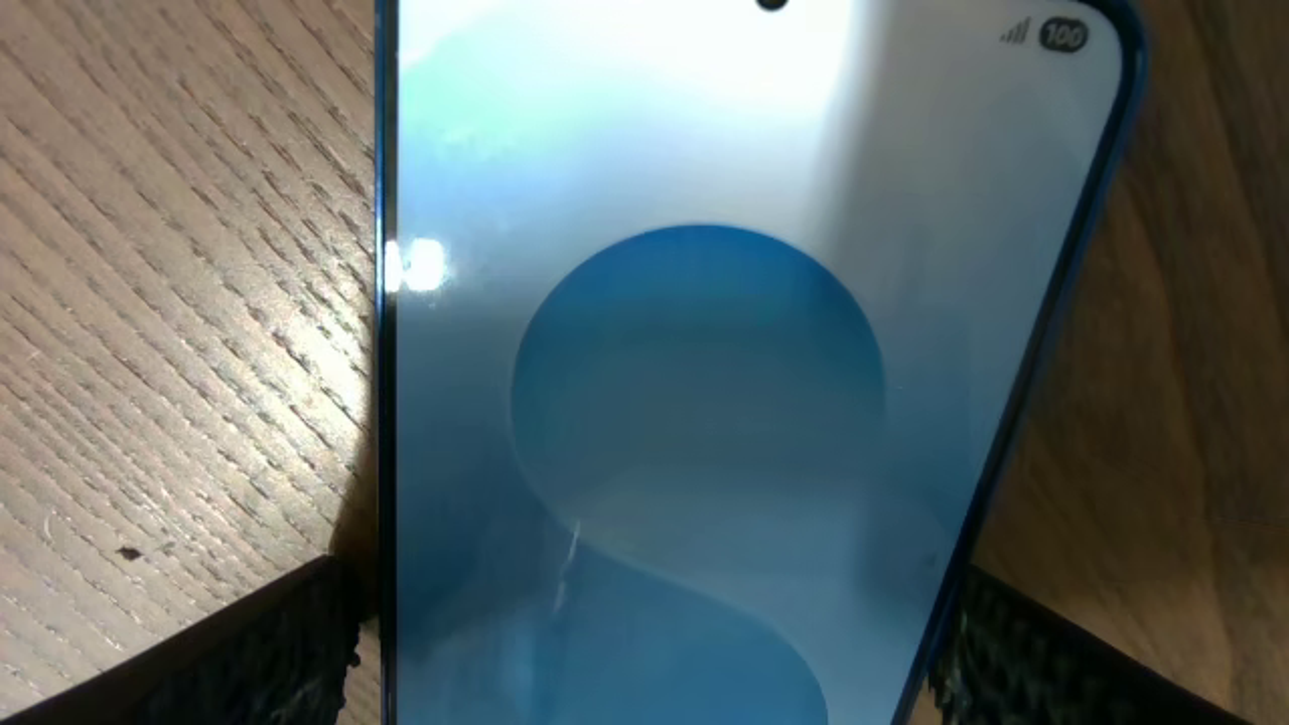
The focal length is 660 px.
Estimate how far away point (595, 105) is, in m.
0.07
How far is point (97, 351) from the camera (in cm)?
8.4
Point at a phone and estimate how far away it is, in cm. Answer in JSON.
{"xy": [740, 202], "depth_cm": 7.6}
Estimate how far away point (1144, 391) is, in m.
0.09
